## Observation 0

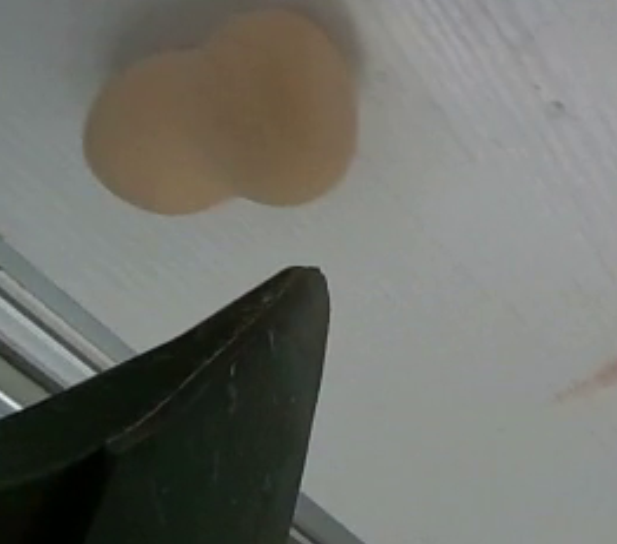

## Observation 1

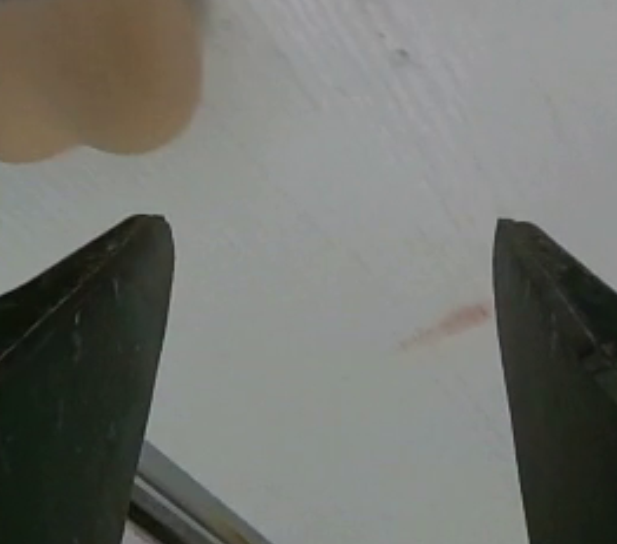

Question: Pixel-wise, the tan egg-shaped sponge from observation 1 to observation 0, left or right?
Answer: Right

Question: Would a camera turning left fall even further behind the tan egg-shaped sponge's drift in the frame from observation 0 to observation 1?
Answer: No

